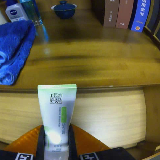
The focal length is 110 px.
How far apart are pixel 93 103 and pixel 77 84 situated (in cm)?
11.1

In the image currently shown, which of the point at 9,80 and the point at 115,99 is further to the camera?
the point at 115,99

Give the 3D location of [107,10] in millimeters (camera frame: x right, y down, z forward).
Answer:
(79, -192, 205)

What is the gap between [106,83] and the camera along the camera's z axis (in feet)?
0.59

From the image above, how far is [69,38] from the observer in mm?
237

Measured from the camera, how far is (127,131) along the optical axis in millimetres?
234

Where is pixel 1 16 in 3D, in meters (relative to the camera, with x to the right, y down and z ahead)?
(-0.217, -0.228, 0.206)

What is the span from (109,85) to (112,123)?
13.4 centimetres

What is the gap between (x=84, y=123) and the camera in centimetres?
24.4

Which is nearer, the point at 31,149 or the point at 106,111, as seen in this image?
the point at 31,149

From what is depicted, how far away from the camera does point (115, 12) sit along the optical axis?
207 millimetres

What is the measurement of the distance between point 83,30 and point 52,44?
92 millimetres

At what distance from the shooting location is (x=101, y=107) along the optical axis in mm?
262

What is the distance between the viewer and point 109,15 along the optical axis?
22.0cm

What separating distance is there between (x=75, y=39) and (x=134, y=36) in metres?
0.17

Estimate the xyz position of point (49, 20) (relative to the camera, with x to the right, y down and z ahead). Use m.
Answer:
(-0.085, -0.215, 0.282)

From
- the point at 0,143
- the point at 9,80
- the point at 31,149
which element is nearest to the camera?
the point at 31,149

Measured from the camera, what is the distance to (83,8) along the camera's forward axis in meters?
0.32

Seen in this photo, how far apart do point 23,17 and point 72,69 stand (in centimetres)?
25.1

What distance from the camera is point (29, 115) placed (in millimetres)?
247

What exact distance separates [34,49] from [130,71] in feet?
0.68

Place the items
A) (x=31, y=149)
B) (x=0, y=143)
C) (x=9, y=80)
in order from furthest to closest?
(x=0, y=143)
(x=9, y=80)
(x=31, y=149)

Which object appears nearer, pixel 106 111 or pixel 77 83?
pixel 77 83
